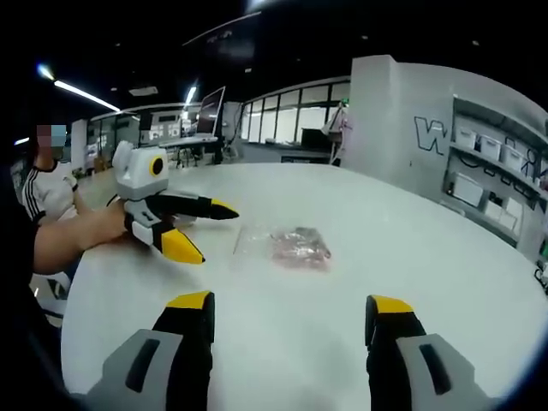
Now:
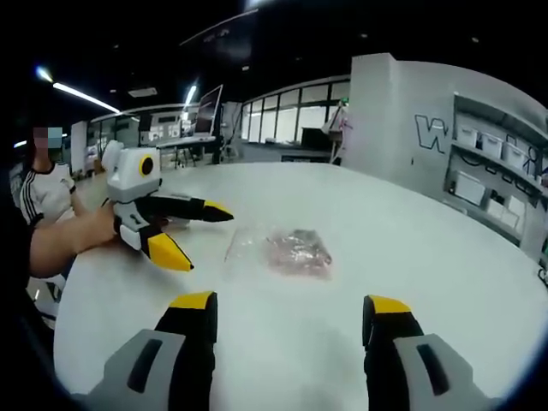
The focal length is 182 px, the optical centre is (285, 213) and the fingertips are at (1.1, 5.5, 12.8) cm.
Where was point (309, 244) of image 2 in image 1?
[310, 240]
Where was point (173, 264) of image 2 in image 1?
[185, 257]
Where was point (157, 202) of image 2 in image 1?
[166, 200]
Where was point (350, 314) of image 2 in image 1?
[350, 311]
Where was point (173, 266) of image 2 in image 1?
[185, 260]
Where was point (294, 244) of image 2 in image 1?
[297, 240]
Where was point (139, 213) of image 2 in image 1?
[149, 210]
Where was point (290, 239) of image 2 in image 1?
[293, 235]
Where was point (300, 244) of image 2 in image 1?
[302, 240]
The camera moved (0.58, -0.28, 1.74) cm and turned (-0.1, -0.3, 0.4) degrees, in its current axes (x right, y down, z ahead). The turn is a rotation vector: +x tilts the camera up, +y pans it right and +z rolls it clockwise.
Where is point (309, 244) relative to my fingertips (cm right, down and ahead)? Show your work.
Same point in image 1: (310, 240)
Lens distortion: small
Without the rotation = (310, 240) rotated by (0.1, 0.3, -0.4) degrees = (311, 240)
Shift in y = 240 - 244 = -4 px, too small to triangulate
Depth by eye ~ 22.5 cm
Right of the camera = (x - centre x) * depth / focal length = (309 - 285) * 22.5 / 182 = 3.0 cm
Down from the camera = (y - centre y) * depth / focal length = (244 - 213) * 22.5 / 182 = 3.8 cm
From the fingertips = (right, down, depth) - fingertips = (3.0, 3.8, 22.5) - (1.1, 5.5, 12.8) = (1.9, -1.7, 9.7) cm
Between the fingers? no
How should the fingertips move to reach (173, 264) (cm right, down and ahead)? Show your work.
Same point in image 1: (185, 257)
Lens distortion: too large to triangulate
Depth by eye ~ 13.9 cm
Right of the camera ~ -10.2 cm
Down from the camera ~ 4.6 cm
From the fingertips = (right, down, depth) - fingertips = (-10.2, 4.6, 13.9) - (1.1, 5.5, 12.8) = (-11.3, -0.9, 1.1) cm
Between the fingers? no
